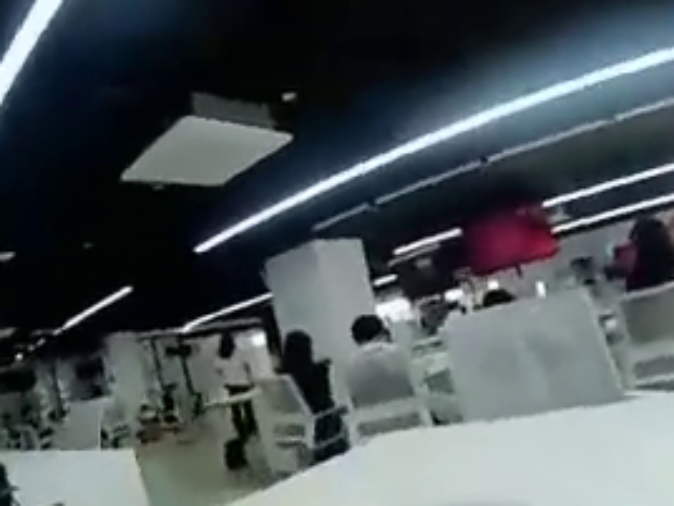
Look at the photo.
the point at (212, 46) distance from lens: 2.85m
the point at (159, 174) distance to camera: 3.75m
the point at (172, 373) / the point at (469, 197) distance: 3.42m
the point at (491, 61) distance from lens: 3.54m
